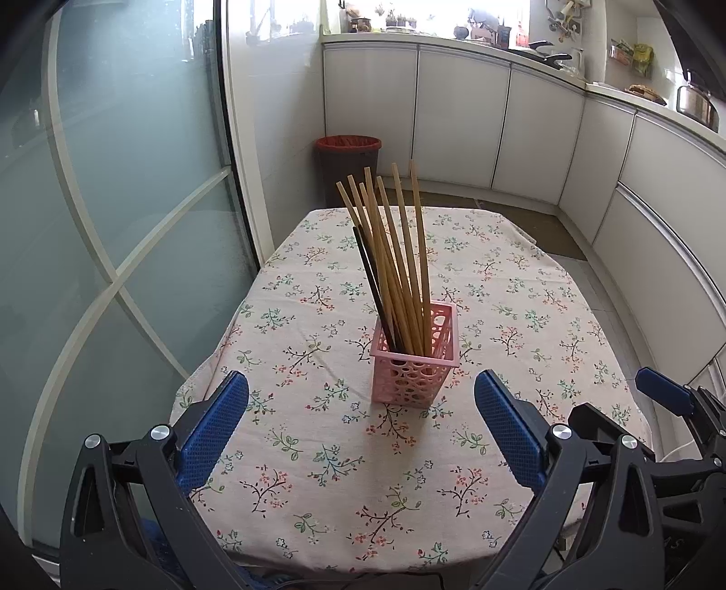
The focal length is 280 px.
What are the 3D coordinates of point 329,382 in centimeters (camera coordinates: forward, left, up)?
(32.2, 4.0, -10.1)

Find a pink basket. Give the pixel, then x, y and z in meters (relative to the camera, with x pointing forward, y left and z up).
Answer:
[414,358], at (0.229, -0.044, -0.051)

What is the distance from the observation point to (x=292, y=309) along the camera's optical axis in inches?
15.91

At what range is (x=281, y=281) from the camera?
45.0 cm

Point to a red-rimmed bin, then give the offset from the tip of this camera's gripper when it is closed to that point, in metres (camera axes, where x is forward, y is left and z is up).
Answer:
(348,157), offset (0.806, 0.053, 0.548)

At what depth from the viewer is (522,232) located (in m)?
0.614

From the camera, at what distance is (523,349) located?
34.8 cm

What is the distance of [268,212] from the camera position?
29.21 inches

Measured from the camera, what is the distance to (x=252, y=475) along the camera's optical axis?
234 millimetres

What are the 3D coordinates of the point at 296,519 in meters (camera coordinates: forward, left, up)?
(0.204, 0.064, -0.217)

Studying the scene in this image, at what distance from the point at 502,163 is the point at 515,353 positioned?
111.4cm

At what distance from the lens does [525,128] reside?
3.057ft

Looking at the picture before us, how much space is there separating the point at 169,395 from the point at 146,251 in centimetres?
16.3

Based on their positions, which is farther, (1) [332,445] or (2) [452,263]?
(2) [452,263]

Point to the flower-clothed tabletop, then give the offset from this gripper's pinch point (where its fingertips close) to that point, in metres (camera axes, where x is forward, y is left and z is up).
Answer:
(499,291), offset (0.303, -0.230, 0.045)

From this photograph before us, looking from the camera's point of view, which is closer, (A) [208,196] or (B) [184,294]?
(B) [184,294]

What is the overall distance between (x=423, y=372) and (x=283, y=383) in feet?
0.562

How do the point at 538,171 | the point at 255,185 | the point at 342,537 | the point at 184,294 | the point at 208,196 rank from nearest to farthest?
the point at 342,537 → the point at 184,294 → the point at 208,196 → the point at 255,185 → the point at 538,171

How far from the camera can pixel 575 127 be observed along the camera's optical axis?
0.836 metres

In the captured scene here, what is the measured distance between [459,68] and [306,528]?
1.397 metres
